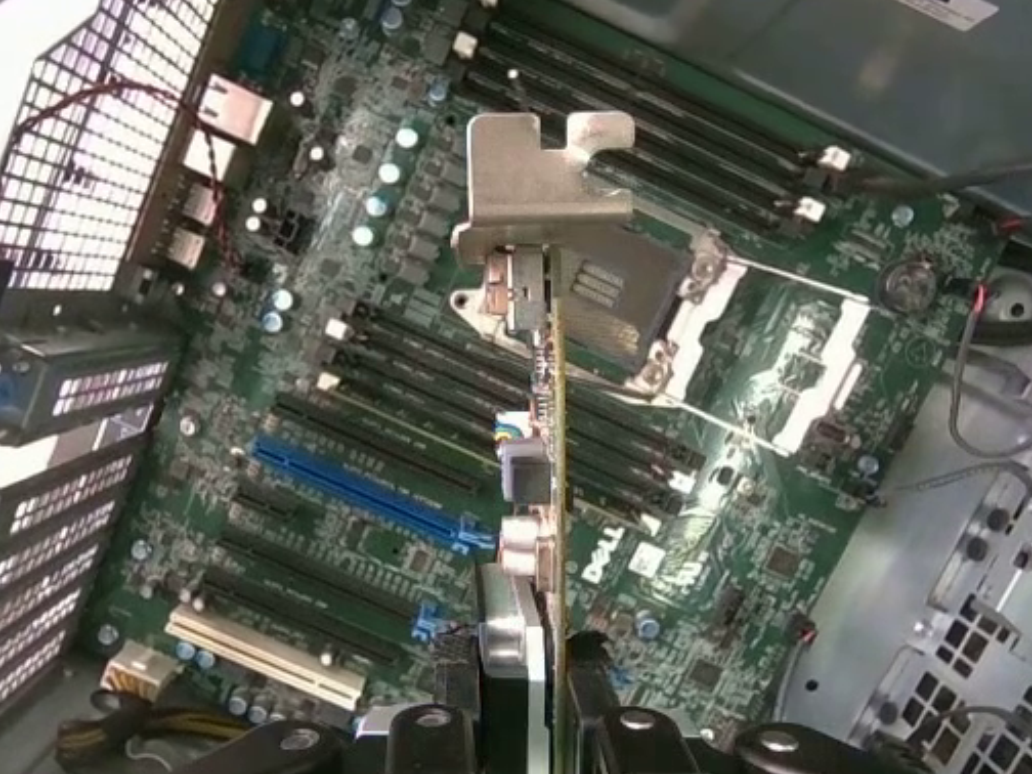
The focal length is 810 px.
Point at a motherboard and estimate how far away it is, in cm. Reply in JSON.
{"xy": [764, 324], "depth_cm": 32.5}
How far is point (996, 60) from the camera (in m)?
0.219
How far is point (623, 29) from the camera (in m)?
0.309
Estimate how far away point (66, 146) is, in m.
0.224
